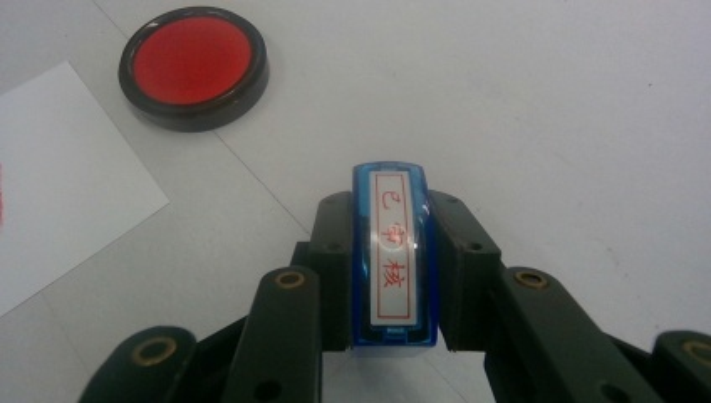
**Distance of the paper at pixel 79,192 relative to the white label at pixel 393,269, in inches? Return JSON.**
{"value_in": 5.9}

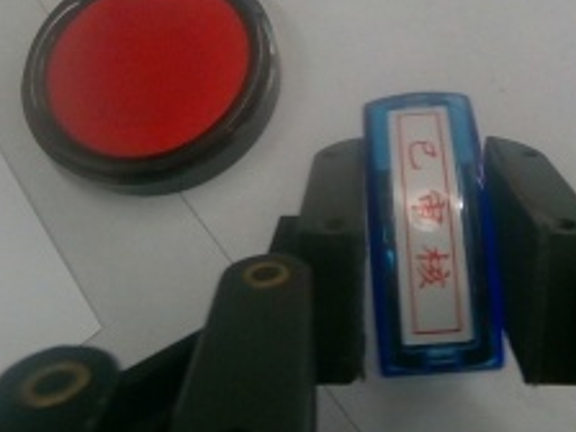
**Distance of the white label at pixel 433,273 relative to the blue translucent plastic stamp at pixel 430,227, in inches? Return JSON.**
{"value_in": 0.3}

